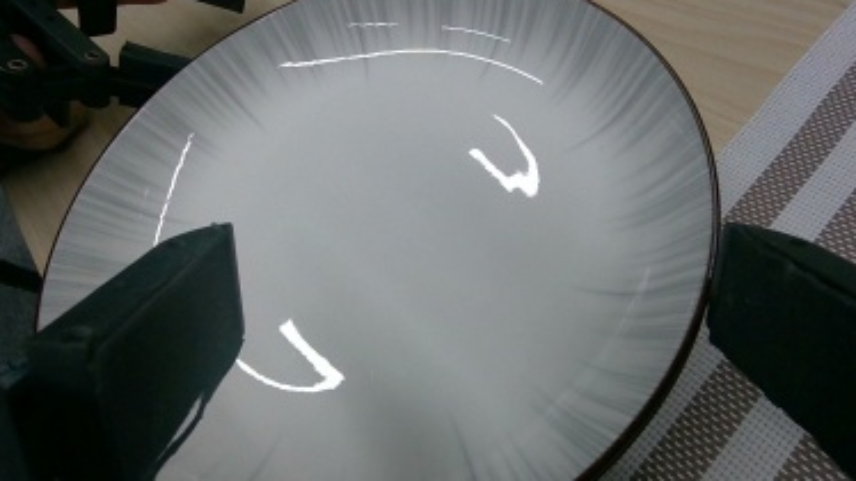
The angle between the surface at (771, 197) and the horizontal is 1 degree.
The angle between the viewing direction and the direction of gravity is 32 degrees.
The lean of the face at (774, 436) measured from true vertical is 90 degrees.
